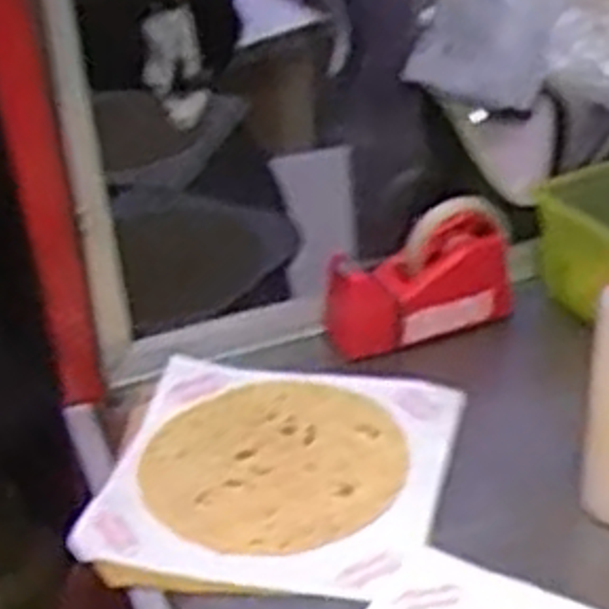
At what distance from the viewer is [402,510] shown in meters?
0.892

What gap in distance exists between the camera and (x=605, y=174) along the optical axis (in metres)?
1.153

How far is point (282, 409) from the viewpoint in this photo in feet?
3.328

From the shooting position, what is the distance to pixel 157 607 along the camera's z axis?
0.823 meters

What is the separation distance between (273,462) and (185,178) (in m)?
0.716

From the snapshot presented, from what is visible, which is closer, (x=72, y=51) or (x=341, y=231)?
(x=72, y=51)

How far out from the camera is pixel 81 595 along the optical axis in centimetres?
194.0

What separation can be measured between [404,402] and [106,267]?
291 mm

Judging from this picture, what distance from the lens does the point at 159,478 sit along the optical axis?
3.077ft

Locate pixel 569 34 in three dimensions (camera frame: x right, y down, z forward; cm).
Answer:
(18.2, -18.3, 88.3)

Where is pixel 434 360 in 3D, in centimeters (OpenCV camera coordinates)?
(11.6, 5.1, 111.0)

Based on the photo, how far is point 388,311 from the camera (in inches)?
42.94

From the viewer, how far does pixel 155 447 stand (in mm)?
980

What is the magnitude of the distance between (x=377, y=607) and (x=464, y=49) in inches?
82.07

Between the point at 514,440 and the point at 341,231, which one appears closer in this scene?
the point at 514,440

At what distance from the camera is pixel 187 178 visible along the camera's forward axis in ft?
5.271

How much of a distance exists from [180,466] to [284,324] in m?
0.209

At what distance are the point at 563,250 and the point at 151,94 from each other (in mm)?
573

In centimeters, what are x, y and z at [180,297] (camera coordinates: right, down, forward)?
(-15.0, -0.8, 150.0)

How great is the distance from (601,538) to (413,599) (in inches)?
6.11
